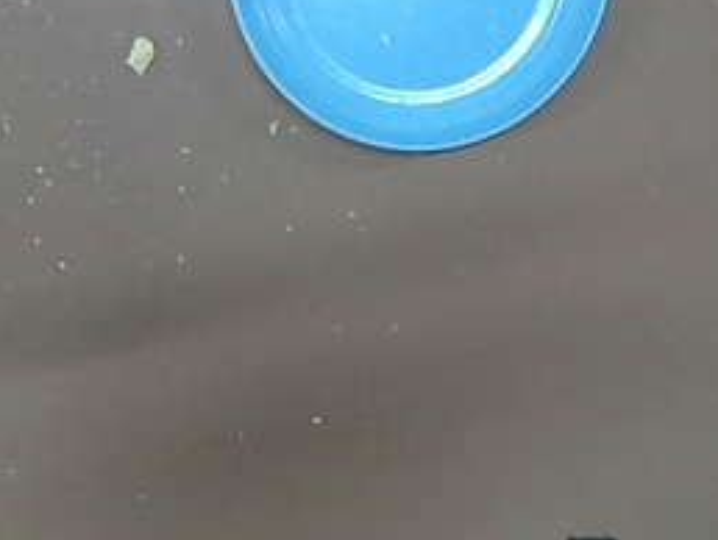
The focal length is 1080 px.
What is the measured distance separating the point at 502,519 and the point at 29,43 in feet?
1.239

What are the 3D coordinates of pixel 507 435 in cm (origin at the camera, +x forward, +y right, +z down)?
(63.1, 8.4, 9.3)

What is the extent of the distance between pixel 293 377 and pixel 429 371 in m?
0.077

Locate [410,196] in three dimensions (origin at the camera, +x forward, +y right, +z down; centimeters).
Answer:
(59.5, 2.8, -4.2)

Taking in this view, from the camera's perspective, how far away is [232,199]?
589 mm

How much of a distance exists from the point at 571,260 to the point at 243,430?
0.208m

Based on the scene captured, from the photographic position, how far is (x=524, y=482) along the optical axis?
63.9 centimetres

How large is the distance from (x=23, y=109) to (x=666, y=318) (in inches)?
14.76

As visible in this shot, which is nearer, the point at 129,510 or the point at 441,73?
the point at 441,73

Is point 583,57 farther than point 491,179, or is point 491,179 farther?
point 491,179

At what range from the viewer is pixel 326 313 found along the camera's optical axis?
23.93 inches

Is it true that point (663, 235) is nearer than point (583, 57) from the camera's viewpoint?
No

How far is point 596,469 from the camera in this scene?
2.098 ft

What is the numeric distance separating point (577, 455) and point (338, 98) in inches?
9.77

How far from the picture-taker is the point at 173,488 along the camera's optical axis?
0.627 m

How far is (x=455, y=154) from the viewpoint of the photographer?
0.591 meters

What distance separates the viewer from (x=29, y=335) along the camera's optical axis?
0.600 m

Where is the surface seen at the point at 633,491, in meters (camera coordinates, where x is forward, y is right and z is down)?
(0.644, 0.157, 0.126)

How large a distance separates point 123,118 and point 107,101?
0.50 inches

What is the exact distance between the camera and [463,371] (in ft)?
2.037

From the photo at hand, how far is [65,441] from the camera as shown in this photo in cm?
61.6
